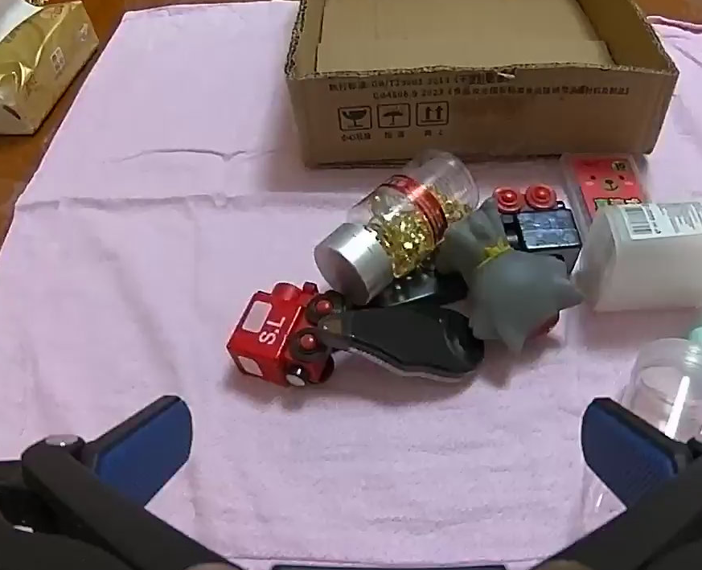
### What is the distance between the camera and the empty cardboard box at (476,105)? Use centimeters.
Roughly 35.4 centimeters.

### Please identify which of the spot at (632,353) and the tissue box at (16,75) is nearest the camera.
The spot at (632,353) is closer.

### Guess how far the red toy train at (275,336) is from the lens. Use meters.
0.294 meters, roughly.

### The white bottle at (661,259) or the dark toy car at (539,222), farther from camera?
the dark toy car

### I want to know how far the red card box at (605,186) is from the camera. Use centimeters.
Roughly 36.5 centimeters from the viewpoint.

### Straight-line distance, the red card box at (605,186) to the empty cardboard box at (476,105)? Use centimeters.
Looks like 10.2 centimeters.

